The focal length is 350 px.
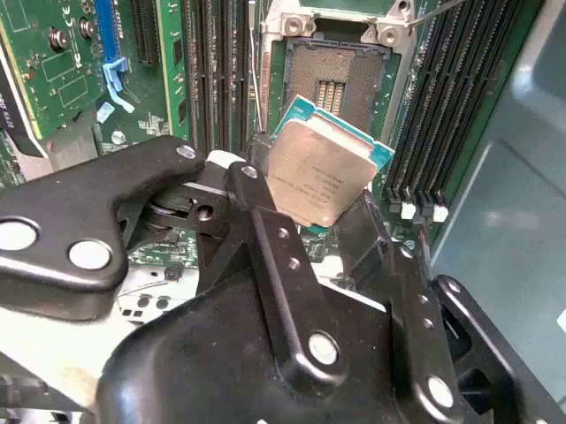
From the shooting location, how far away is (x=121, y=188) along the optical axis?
0.08m

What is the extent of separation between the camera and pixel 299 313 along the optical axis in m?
0.07

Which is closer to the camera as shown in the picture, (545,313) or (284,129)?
(284,129)

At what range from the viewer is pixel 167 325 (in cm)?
5.9

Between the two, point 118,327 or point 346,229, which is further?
point 346,229

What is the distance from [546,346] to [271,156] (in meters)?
0.37

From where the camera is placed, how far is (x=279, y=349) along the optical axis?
0.06 meters

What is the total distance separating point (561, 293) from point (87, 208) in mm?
374

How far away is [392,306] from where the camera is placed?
0.10m

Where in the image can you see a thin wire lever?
(254, 62)

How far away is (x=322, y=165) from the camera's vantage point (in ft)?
0.46

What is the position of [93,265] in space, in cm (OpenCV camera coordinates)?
(-3.2, 0.9, 5.9)

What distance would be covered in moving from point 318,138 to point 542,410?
0.10 metres

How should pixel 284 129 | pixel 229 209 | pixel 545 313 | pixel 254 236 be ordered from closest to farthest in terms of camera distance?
pixel 254 236
pixel 229 209
pixel 284 129
pixel 545 313

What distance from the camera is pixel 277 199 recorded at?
0.15 metres

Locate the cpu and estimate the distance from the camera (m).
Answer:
[322,172], 0.142 m

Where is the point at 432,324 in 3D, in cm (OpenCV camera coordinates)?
(3.8, 2.9, 8.8)

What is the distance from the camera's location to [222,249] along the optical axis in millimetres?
101

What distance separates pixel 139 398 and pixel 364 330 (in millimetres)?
52
